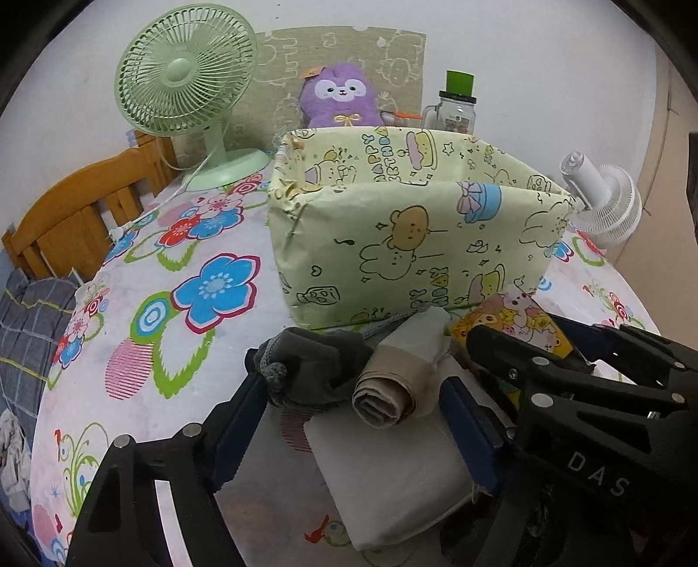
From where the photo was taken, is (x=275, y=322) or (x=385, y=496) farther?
(x=275, y=322)

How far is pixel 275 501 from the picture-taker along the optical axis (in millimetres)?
105

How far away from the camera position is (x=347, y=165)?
22.7 cm

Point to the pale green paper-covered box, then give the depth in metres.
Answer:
(418, 244), 0.126 metres

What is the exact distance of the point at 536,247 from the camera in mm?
150

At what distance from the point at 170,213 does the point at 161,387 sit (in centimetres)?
29.3

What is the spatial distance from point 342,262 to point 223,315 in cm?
11.3

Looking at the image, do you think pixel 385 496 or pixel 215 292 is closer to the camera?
pixel 385 496

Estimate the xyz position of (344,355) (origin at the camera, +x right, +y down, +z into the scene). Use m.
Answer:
(-0.003, 0.021, 0.114)

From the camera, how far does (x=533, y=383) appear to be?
0.074 m

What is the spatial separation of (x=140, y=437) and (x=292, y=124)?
1.896 ft

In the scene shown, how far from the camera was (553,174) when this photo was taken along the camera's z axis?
585 millimetres

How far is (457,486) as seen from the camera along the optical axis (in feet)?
0.272

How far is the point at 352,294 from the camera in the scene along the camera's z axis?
0.146 m

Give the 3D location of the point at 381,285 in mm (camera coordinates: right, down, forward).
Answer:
(16, -10, 146)

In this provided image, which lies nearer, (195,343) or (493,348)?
(493,348)

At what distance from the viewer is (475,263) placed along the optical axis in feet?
0.487

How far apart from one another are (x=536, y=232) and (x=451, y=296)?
7.3 cm
